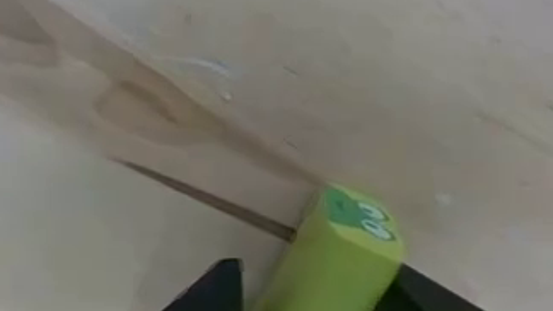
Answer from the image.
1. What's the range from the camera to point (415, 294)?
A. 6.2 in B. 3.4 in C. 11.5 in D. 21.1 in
B
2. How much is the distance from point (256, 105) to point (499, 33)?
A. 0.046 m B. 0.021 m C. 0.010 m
A
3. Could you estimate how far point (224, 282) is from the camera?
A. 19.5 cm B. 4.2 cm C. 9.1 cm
C
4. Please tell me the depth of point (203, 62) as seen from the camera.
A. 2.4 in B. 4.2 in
B
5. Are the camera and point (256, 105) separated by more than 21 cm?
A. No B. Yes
A
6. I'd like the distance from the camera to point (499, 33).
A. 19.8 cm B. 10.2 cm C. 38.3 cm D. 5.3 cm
B
